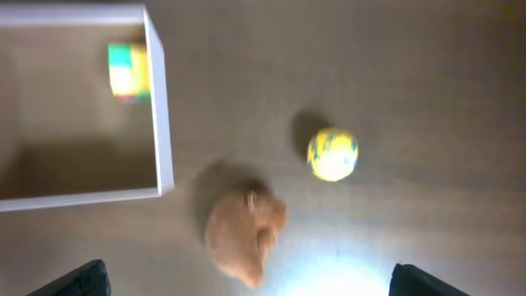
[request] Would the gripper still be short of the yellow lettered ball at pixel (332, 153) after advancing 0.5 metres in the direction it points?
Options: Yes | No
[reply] No
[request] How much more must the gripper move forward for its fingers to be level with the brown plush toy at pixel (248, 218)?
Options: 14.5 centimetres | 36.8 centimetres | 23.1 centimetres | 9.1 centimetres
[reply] 23.1 centimetres
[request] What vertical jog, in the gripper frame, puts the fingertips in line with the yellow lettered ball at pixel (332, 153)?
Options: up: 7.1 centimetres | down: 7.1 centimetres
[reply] down: 7.1 centimetres
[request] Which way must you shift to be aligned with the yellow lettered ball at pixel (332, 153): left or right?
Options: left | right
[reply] right
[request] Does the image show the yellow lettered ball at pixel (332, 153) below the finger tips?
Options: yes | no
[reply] no
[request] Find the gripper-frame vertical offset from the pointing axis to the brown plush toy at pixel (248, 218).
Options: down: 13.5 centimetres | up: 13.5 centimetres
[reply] down: 13.5 centimetres
